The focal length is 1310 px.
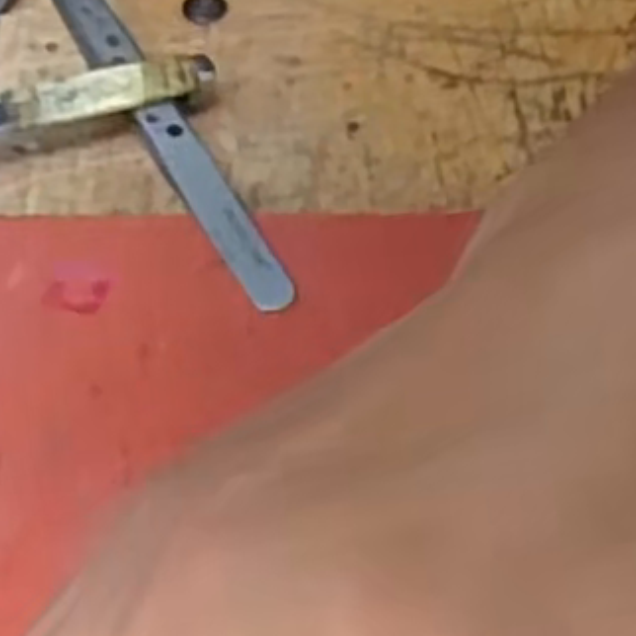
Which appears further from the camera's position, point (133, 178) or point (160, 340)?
point (133, 178)

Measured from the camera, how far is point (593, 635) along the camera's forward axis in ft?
0.463

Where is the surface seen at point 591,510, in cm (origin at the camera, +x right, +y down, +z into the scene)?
(3.1, 2.2, 14.7)

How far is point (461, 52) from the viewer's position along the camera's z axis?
1.025 feet

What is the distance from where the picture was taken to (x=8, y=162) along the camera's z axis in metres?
0.295

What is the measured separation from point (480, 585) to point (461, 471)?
16 millimetres

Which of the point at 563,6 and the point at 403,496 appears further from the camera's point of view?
the point at 563,6

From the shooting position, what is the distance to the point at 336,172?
11.52 inches

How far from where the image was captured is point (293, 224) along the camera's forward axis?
0.277m

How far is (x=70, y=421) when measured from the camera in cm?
25.0

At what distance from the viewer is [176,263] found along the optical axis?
0.272m

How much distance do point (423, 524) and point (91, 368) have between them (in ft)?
0.422

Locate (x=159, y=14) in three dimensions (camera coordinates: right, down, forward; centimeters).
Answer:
(-3.8, -7.3, 32.1)

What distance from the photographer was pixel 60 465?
0.798ft

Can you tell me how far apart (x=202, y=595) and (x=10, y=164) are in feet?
0.564

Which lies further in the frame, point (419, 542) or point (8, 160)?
point (8, 160)

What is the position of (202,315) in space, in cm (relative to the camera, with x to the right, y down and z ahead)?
(-2.3, -0.1, 26.5)

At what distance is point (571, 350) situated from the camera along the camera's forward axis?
16.8 cm

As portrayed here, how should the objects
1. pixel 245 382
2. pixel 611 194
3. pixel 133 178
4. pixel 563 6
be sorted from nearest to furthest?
pixel 611 194, pixel 245 382, pixel 133 178, pixel 563 6

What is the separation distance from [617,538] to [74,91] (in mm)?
176

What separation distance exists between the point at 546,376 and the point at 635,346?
0.042 feet

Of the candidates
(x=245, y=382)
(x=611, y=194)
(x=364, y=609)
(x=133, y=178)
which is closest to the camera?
(x=364, y=609)

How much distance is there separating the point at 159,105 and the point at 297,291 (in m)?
0.055
